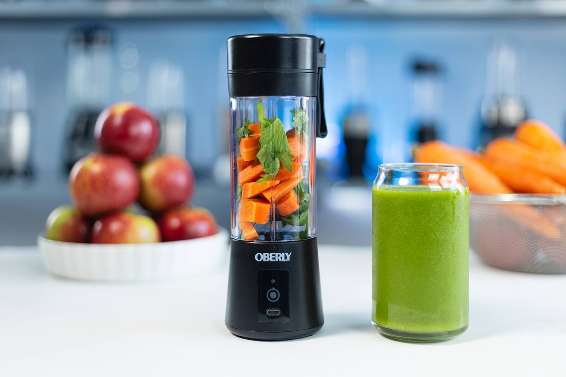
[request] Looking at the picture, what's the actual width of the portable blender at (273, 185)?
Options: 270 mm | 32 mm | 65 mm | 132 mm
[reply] 65 mm
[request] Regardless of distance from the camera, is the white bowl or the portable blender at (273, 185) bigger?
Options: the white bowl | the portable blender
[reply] the portable blender
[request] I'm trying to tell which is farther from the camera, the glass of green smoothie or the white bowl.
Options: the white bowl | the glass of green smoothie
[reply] the white bowl
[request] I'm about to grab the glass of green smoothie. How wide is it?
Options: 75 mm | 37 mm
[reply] 75 mm
